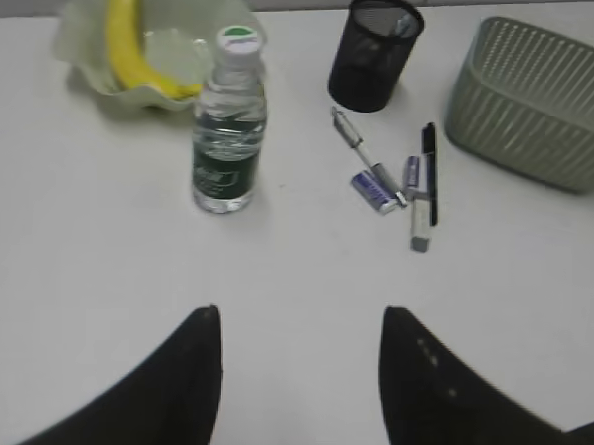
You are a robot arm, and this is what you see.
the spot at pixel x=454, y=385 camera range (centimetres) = 8.4
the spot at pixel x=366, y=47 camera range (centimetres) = 50.7
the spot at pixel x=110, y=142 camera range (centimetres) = 48.0
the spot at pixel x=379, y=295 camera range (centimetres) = 43.3
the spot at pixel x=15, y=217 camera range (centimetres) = 41.5
